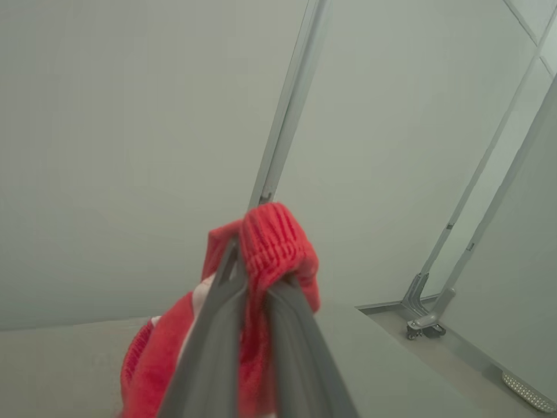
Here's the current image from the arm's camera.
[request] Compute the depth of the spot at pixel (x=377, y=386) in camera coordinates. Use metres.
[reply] approx. 0.384 metres
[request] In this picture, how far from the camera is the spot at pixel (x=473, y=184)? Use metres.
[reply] approx. 1.270 metres
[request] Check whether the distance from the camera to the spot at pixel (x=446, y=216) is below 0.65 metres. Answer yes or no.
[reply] no
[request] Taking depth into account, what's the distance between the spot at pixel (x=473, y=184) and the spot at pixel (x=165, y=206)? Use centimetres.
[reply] approx. 127.7 centimetres
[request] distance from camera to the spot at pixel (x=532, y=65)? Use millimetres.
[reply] approx. 1146 millimetres
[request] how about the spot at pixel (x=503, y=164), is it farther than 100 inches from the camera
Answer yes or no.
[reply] no
